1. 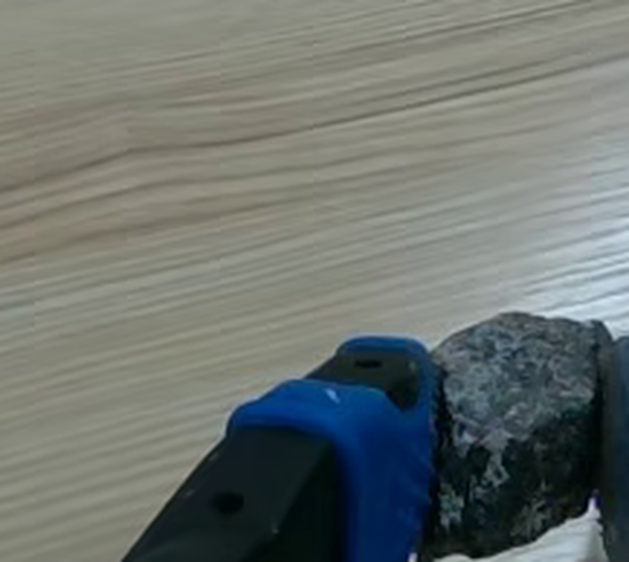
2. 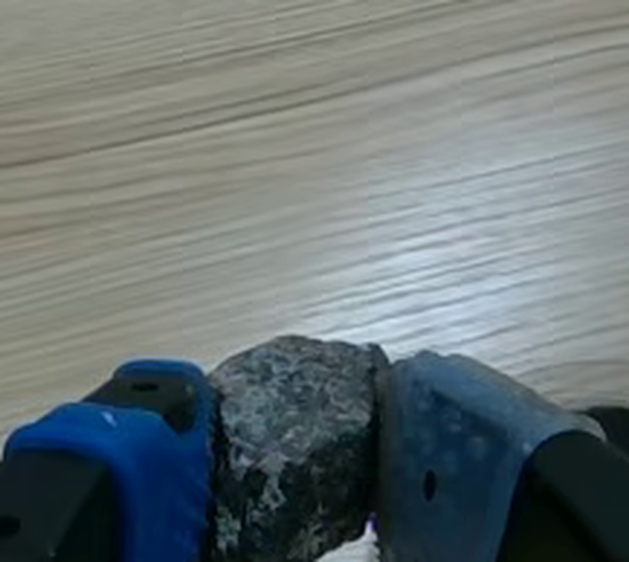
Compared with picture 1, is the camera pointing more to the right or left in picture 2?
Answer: right
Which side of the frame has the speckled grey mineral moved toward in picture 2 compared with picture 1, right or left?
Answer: left
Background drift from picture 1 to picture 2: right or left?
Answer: left
